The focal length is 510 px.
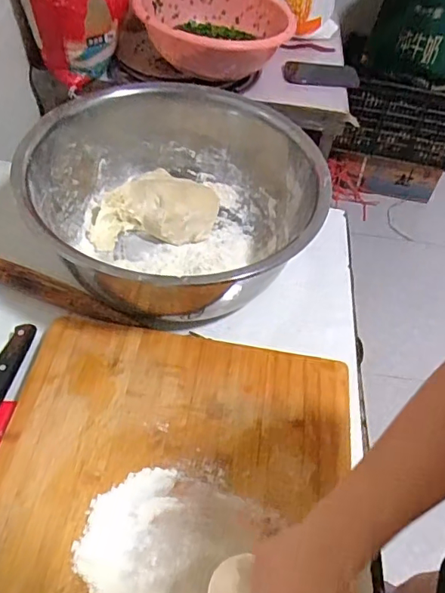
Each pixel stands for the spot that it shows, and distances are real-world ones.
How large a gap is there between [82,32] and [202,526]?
85.6 cm

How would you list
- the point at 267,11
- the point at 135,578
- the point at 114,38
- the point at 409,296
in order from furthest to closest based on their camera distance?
the point at 409,296, the point at 267,11, the point at 114,38, the point at 135,578

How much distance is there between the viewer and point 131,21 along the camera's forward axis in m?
0.978

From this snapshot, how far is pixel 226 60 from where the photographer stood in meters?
0.928

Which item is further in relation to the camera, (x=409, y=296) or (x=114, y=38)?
(x=409, y=296)

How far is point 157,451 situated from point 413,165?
1756 millimetres

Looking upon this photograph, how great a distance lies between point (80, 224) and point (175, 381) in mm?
314

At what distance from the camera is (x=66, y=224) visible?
0.746 metres

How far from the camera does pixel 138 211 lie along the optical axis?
0.772 meters

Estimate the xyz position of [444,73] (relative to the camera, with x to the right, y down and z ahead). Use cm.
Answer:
(75.8, -75.9, 172.4)

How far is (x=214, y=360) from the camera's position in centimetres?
62.1

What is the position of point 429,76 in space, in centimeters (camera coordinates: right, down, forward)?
(70.7, -75.0, 172.8)

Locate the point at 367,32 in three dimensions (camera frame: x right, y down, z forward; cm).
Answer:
(49.1, -89.1, 171.9)

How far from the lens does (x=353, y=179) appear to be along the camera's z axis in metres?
2.010

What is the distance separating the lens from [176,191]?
2.500ft

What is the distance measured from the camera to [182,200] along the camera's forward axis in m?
0.744

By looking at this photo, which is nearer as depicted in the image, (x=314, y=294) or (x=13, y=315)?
(x=13, y=315)

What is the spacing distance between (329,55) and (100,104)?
612 millimetres

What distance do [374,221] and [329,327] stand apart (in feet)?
4.359

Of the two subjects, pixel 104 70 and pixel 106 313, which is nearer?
pixel 106 313

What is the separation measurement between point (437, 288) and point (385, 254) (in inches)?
8.24

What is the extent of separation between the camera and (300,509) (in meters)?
0.517

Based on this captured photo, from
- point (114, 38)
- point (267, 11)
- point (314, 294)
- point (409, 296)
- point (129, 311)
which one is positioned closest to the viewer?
point (129, 311)
